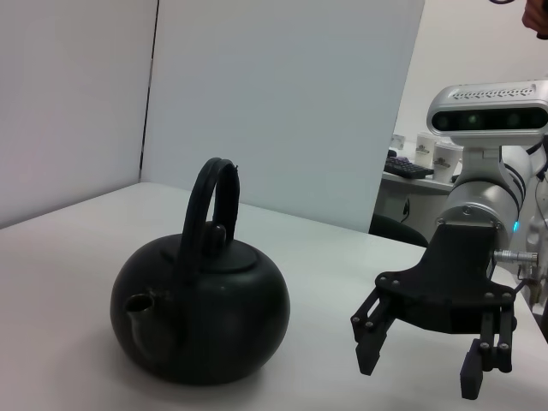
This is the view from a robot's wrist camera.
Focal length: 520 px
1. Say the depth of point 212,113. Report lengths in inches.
33.7 inches
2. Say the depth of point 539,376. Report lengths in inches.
18.6 inches
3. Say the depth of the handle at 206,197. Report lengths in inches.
13.7 inches
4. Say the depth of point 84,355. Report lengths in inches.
15.4 inches
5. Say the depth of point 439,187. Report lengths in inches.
67.9 inches
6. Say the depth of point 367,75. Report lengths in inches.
30.6 inches
